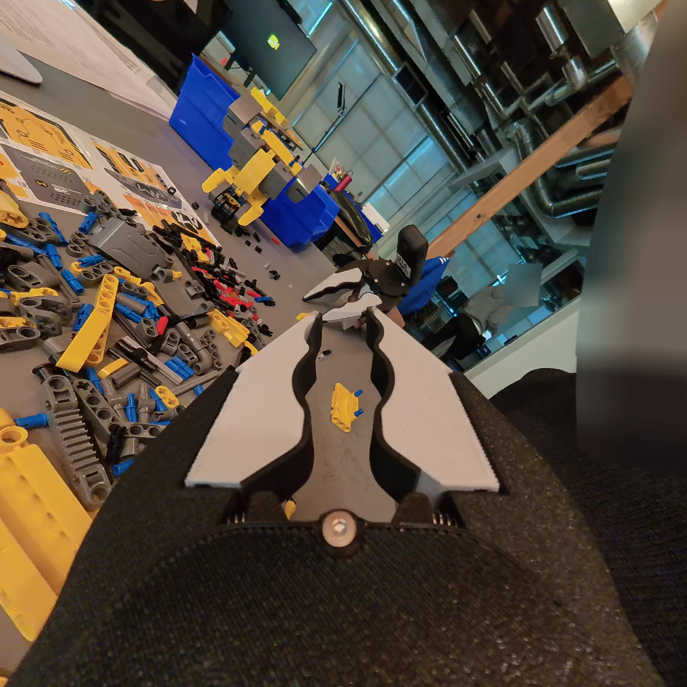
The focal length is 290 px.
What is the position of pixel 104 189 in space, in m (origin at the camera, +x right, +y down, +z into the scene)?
(-0.199, -0.128, 0.243)

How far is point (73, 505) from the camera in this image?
0.341ft

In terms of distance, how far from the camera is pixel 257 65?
4843 millimetres

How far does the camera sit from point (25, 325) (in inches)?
5.29

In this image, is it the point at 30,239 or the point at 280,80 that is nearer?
the point at 30,239

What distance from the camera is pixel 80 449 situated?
4.50 inches

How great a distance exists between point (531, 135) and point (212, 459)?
15.168ft

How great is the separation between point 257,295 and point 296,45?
6.46m

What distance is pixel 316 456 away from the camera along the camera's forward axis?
0.23 meters

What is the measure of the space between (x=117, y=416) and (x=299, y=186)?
13.89 inches

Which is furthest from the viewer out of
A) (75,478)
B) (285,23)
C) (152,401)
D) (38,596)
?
(285,23)

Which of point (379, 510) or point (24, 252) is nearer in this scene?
point (24, 252)

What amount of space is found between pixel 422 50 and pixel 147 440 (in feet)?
18.94

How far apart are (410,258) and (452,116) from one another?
19.137 feet

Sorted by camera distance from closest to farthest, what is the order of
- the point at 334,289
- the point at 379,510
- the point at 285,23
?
the point at 379,510
the point at 334,289
the point at 285,23

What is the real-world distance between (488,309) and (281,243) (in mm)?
2334

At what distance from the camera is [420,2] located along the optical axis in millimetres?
3486

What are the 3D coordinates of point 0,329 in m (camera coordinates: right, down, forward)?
(-0.144, -0.006, 0.123)

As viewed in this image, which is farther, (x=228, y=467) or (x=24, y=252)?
(x=24, y=252)

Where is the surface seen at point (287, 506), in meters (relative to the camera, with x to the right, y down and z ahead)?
(-0.033, 0.096, 0.172)

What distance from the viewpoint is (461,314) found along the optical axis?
10.091ft

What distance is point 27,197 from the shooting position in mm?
182

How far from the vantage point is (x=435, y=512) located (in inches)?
2.54
